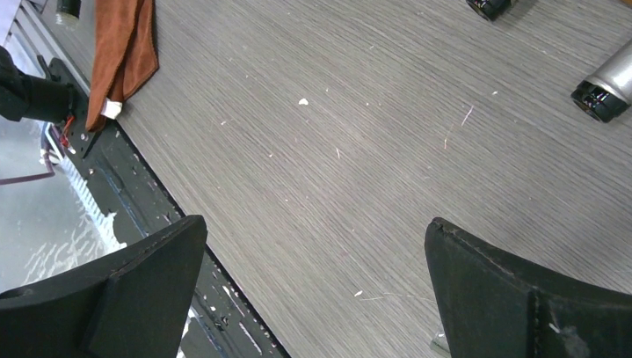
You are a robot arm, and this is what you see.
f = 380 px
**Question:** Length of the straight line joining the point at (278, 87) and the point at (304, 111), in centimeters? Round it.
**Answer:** The segment joining the point at (278, 87) and the point at (304, 111) has a length of 4 centimeters.

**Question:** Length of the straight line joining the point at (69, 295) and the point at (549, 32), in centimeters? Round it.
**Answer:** The segment joining the point at (69, 295) and the point at (549, 32) has a length of 31 centimeters.

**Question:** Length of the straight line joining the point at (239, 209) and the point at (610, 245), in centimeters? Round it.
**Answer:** The segment joining the point at (239, 209) and the point at (610, 245) has a length of 32 centimeters.

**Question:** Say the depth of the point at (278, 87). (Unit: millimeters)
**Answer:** Relative to the camera, the point at (278, 87) sits at a depth of 389 millimeters.

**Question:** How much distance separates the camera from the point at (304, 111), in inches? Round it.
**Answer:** The estimated depth of the point at (304, 111) from the camera is 15 inches.

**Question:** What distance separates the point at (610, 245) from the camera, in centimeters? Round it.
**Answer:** The point at (610, 245) appears at a camera distance of 24 centimeters.

